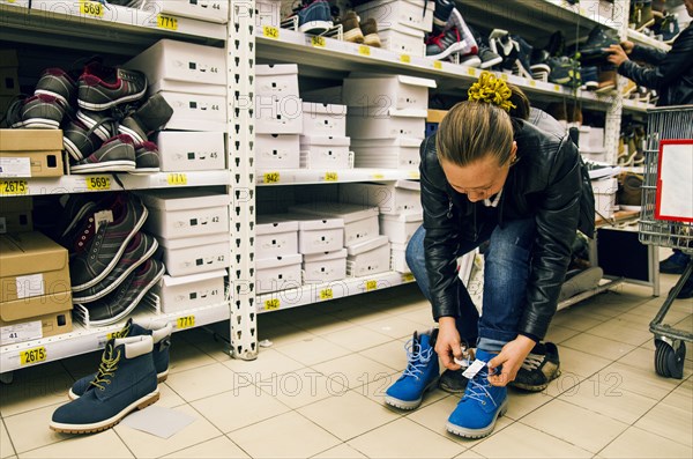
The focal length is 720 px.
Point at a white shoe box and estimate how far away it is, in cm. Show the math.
Location: (183, 67)
Edges: (131, 59), (225, 73)
Span in the image = sqrt((225 - 131)^2 + (73 - 59)^2) = 95 px
True span: about 28.1 cm
Distance from the camera = focal length * true span / span in the image = 720 * 28.1 / 95 = 213.0 cm
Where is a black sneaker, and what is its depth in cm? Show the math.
Location: (538, 368)
Edges: (522, 389), (556, 347)
Span in the image = sqrt((556 - 522)^2 + (389 - 347)^2) = 54 px
True span: about 15.0 cm
Distance from the camera = focal length * true span / span in the image = 720 * 15.0 / 54 = 200.0 cm
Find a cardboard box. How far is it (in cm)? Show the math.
Location: (387, 93)
Edges: (342, 93), (434, 87)
Span in the image = sqrt((434 - 342)^2 + (93 - 87)^2) = 92 px
True span: about 35.3 cm
Distance from the camera = focal length * true span / span in the image = 720 * 35.3 / 92 = 276.3 cm
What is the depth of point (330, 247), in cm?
250.9
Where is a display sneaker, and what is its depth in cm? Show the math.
Location: (112, 389)
Edges: (68, 432), (153, 340)
Span in the image = sqrt((153 - 68)^2 + (432 - 340)^2) = 125 px
True span: about 31.6 cm
Distance from the camera = focal length * true span / span in the image = 720 * 31.6 / 125 = 182.0 cm
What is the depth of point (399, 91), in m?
2.67
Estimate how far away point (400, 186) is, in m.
2.70
